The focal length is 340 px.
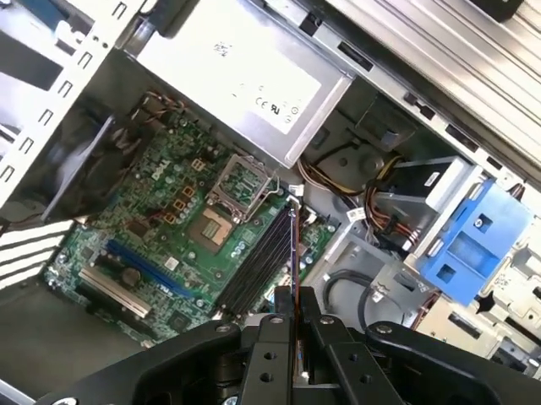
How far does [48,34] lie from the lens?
360 millimetres

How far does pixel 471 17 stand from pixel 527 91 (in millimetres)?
109

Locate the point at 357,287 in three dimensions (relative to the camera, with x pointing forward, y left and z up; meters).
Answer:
(0.407, -0.106, -0.099)

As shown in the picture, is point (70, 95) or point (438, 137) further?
point (438, 137)

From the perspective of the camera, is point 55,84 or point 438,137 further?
point 438,137

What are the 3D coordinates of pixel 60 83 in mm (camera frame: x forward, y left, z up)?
(210, 134, 78)

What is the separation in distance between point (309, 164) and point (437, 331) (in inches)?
8.00

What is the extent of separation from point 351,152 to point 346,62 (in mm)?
175

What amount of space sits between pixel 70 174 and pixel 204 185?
0.519 feet

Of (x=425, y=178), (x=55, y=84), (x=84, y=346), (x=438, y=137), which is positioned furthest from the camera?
(x=84, y=346)

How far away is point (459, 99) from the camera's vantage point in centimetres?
21.6

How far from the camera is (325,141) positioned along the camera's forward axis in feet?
1.262

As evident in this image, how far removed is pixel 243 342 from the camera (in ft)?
0.361

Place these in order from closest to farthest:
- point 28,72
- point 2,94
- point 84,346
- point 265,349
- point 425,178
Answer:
point 265,349 → point 425,178 → point 28,72 → point 84,346 → point 2,94

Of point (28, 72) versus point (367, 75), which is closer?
point (367, 75)

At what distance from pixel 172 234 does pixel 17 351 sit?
0.557 ft

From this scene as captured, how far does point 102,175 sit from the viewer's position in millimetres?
275

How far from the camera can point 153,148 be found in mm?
370

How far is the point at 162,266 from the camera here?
38.1cm

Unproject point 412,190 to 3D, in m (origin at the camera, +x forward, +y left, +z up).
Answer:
(0.269, -0.115, 0.013)

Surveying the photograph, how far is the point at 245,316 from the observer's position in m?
0.383

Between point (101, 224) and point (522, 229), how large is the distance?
39.4cm

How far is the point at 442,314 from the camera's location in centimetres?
24.4
